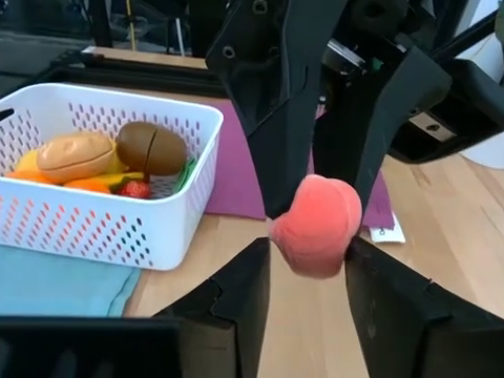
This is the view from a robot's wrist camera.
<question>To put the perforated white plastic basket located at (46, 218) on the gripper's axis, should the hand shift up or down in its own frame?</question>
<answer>down</answer>
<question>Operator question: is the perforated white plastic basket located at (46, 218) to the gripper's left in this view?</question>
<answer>Yes</answer>
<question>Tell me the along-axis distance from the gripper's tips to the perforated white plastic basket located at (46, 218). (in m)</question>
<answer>0.121</answer>
